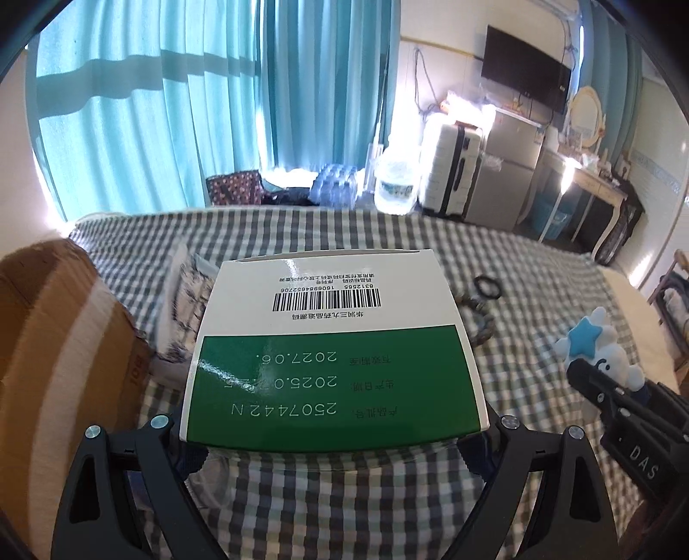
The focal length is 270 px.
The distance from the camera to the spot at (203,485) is 13.8cm.
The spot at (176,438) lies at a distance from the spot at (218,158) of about 162.5cm.
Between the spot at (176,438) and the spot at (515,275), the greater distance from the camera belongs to the spot at (515,275).
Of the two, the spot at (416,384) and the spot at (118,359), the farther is the spot at (118,359).
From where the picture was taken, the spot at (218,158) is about 130.1cm away.
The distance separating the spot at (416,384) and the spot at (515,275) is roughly 30.8cm.
